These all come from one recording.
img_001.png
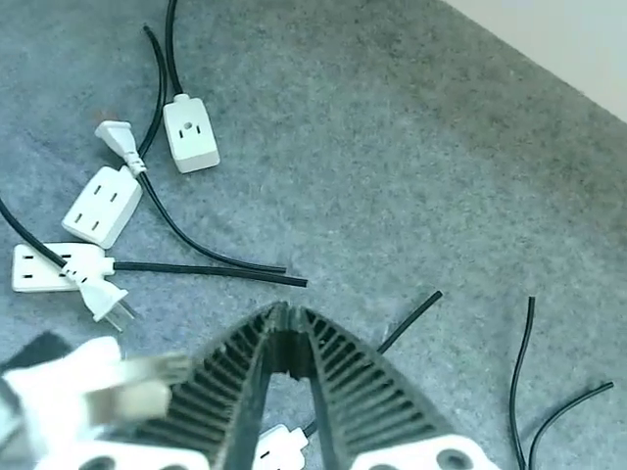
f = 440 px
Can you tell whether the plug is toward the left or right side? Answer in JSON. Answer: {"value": "left"}
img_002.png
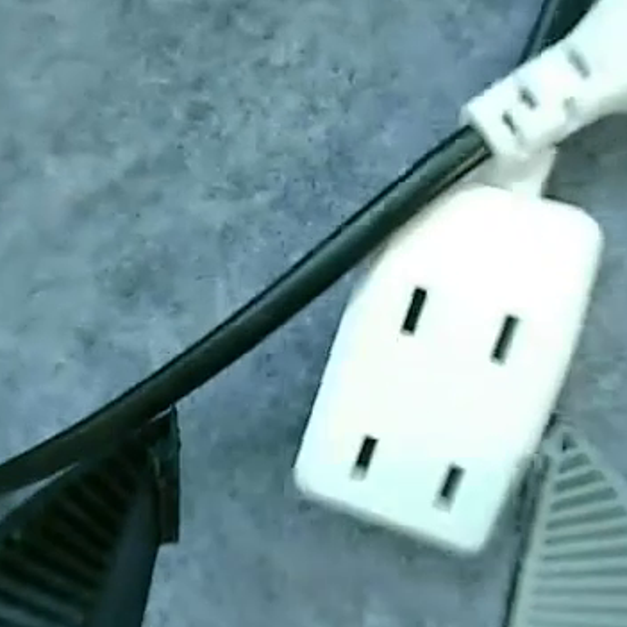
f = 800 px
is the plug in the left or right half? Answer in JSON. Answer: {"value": "right"}
